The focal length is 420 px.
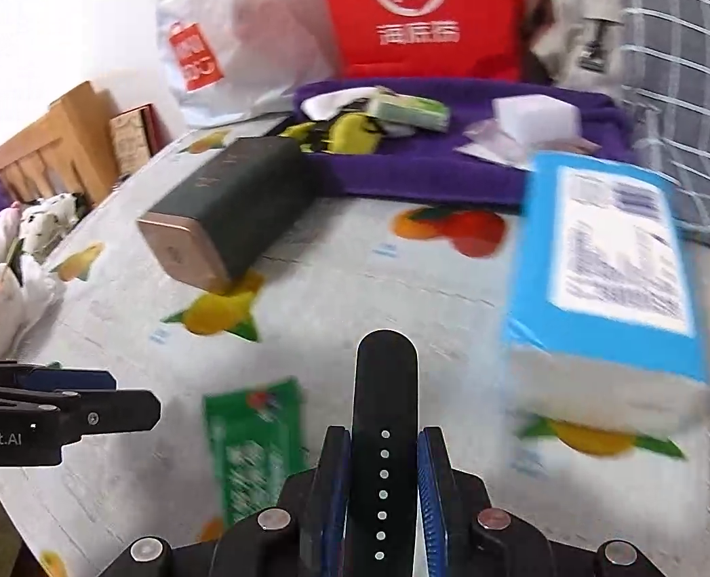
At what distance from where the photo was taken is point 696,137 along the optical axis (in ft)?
0.900

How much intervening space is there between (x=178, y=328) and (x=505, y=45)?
1.430 ft

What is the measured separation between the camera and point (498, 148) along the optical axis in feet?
1.093

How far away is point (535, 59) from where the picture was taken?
1.357 feet

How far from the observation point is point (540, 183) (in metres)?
0.213

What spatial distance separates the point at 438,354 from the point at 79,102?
3.398 ft

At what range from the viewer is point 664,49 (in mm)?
257

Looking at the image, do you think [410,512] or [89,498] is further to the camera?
[89,498]

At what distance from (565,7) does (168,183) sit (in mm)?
504

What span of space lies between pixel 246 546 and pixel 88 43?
114.1 cm

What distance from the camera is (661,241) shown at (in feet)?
0.537

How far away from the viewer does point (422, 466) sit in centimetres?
10.1

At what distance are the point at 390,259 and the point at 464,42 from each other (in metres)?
0.312

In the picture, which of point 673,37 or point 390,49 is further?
point 390,49

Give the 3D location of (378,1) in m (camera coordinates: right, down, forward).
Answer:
(0.020, -0.345, 0.414)

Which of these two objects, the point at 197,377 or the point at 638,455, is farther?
the point at 197,377

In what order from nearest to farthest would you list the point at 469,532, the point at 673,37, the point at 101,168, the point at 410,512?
the point at 469,532, the point at 410,512, the point at 673,37, the point at 101,168

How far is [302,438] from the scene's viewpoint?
0.197m

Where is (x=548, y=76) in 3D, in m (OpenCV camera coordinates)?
(0.229, -0.268, 0.426)

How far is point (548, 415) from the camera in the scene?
6.72 inches

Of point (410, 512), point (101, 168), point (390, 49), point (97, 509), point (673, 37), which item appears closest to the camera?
point (410, 512)

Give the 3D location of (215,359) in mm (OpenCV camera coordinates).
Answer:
(-88, 43, 248)

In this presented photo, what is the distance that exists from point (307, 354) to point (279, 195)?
0.440 feet
